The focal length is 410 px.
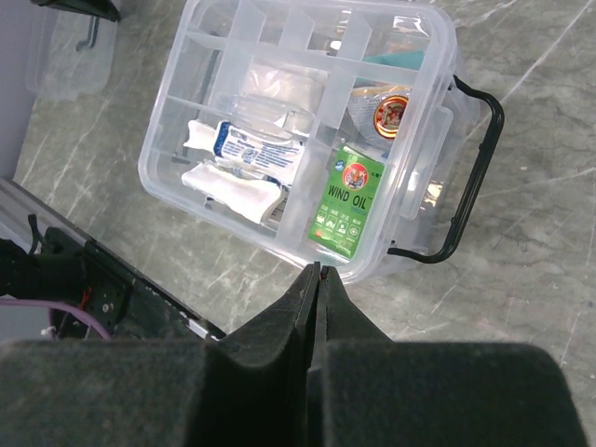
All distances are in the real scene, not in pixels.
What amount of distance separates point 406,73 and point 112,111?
476mm

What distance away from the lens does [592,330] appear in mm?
258

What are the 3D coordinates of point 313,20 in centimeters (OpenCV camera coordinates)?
(1.0, -12.4, 24.6)

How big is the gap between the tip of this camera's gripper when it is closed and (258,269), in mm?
273

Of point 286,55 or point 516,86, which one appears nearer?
point 286,55

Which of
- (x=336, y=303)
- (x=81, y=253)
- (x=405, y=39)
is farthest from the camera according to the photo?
(x=81, y=253)

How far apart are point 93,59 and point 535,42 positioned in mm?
573

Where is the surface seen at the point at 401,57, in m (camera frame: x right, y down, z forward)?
(0.057, -0.091, 0.216)

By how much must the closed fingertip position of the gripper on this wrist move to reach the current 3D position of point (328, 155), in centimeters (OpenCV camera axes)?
(1.0, -5.8, 9.0)

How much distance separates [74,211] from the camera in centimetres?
60.1

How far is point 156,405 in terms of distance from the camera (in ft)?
0.103

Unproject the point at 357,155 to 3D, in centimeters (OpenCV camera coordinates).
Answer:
(3.4, -3.8, 22.7)

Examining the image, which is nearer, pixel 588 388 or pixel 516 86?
pixel 588 388

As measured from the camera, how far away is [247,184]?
0.277 meters

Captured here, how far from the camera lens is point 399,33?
0.711ft

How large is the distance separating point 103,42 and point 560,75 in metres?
0.578

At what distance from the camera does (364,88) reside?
0.230 metres

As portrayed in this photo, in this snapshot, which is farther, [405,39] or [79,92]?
[79,92]

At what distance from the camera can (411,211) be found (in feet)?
0.712

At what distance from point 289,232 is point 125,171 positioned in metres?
0.375

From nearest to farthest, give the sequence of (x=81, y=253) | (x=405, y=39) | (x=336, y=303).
(x=336, y=303)
(x=405, y=39)
(x=81, y=253)

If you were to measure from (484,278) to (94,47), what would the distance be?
0.605 metres

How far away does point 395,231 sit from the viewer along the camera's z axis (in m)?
0.242

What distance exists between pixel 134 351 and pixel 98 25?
2.273 ft

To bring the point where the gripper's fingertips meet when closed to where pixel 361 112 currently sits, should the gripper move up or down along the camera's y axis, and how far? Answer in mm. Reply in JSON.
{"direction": "up", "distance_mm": 83}

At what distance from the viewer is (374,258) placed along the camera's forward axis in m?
0.218

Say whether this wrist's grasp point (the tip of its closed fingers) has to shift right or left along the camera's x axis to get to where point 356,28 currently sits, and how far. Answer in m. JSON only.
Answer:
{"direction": "right", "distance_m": 0.025}
